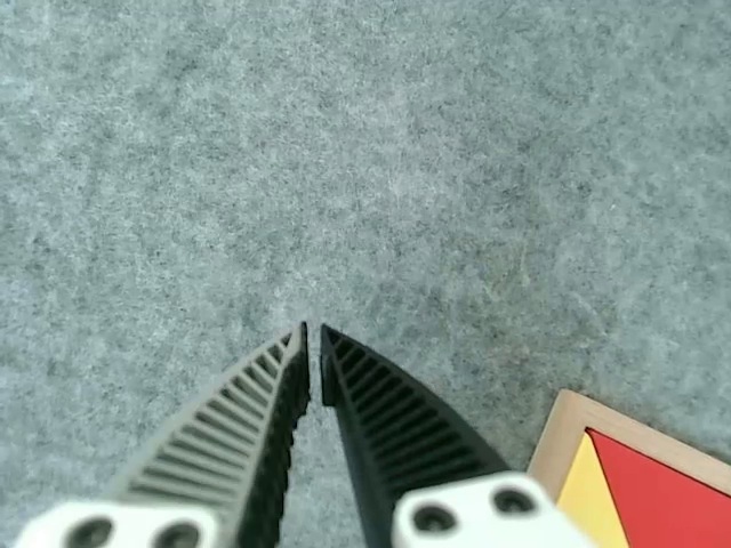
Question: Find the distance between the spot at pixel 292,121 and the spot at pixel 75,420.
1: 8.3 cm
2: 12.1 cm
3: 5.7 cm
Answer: 2

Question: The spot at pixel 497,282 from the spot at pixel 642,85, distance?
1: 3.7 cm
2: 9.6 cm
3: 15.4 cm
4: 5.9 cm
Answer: 2

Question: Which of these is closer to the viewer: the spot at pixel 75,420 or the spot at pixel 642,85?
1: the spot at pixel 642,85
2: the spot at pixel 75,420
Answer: 2

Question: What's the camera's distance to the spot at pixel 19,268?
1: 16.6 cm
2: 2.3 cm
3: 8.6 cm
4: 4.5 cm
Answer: 1

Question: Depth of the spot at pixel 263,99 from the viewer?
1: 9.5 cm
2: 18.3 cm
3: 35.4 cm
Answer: 2

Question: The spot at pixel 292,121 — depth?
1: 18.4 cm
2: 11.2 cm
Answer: 1

